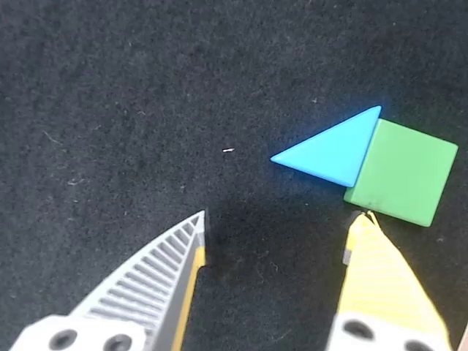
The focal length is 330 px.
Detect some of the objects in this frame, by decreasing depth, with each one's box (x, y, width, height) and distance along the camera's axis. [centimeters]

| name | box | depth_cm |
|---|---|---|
| green square block | [344, 119, 114, 108] | 13.0 |
| blue triangle block | [271, 106, 111, 81] | 12.8 |

